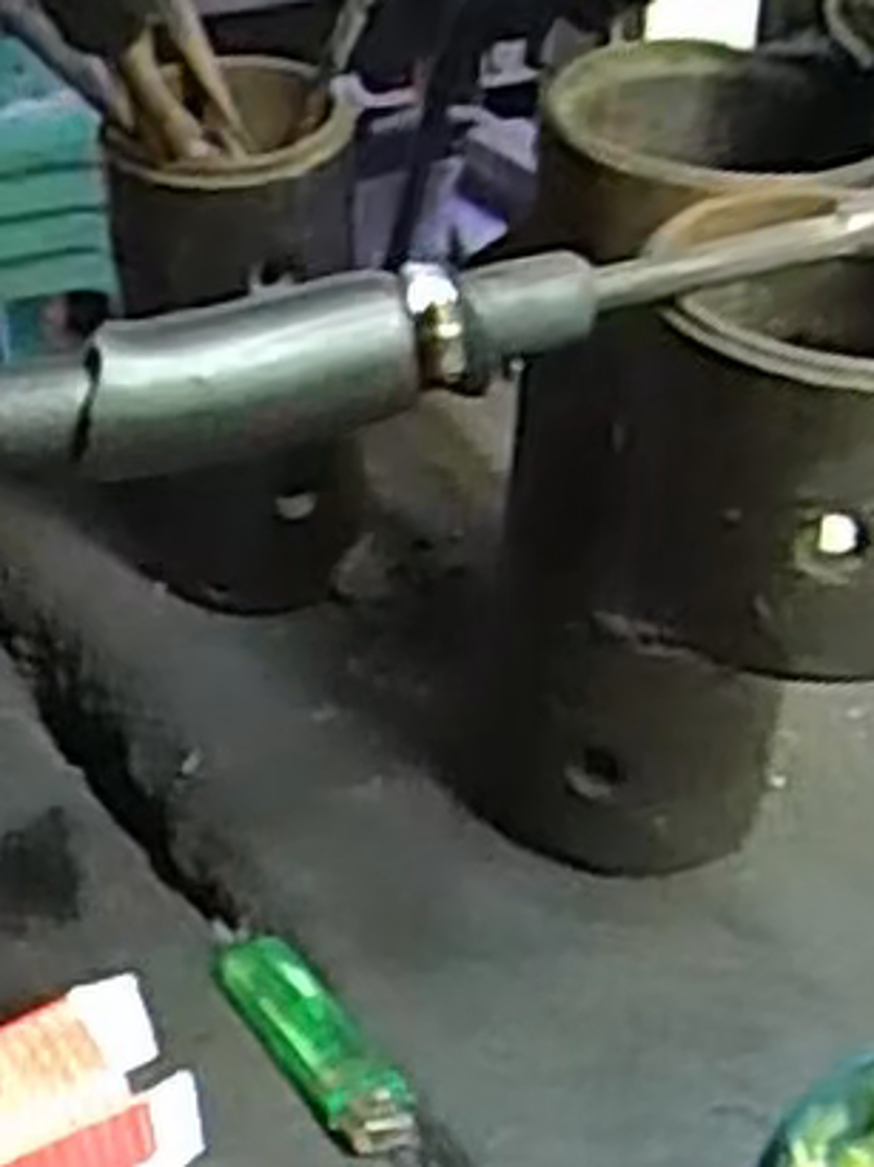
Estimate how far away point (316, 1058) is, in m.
0.55
